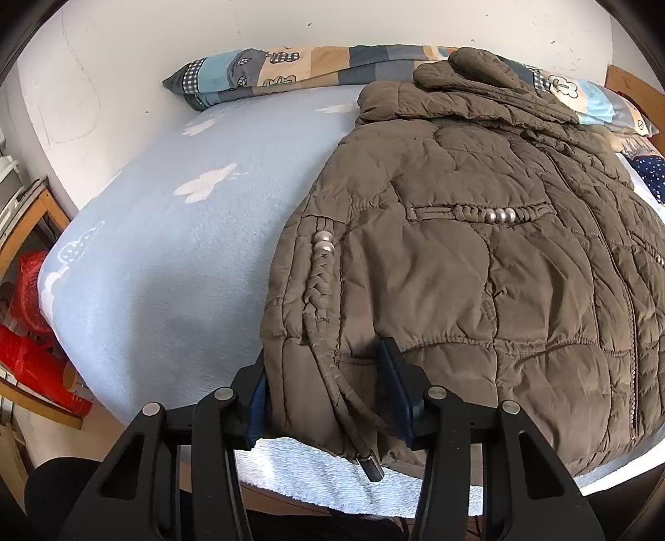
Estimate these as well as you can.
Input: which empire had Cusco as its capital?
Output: The Inca Empire
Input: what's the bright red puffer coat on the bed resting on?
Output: The coat is brown, on a light blue cover.
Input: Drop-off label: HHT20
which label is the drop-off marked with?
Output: The drop-off is marked HHT20.
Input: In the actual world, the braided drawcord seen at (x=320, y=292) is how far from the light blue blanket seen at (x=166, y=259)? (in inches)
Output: Roughly 7.5 inches.
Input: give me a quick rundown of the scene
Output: A quilted garment is spread out on a bed with a light blue cloud-print cover, and a multicolored patchwork cushion runs along the back by the white wall. Some red items and wooden furniture are visible at the left edge. Black gripper fingers reach in from the bottom.
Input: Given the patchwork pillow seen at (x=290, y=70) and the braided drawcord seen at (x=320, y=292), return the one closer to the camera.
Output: The closer one is the braided drawcord.
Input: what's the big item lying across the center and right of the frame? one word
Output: Jacket
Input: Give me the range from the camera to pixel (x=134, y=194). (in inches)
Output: Looks like 13.5 inches.
